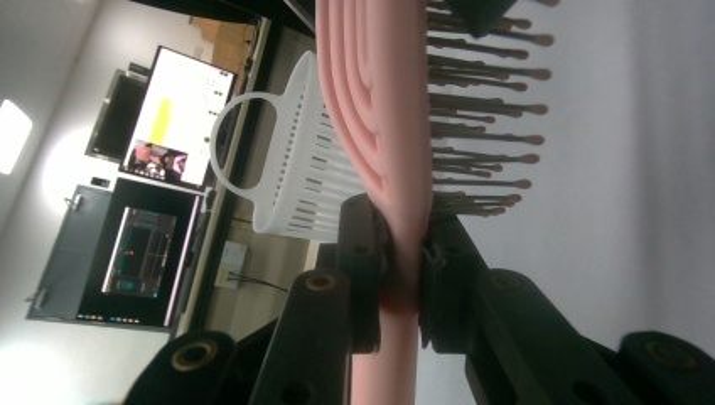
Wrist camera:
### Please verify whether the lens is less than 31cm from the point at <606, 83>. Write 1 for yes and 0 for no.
1

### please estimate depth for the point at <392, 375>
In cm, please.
8.7cm

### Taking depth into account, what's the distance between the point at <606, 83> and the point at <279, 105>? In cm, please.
23.3cm

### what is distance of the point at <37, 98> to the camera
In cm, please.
312.6cm

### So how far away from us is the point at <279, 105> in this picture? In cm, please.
30.8cm

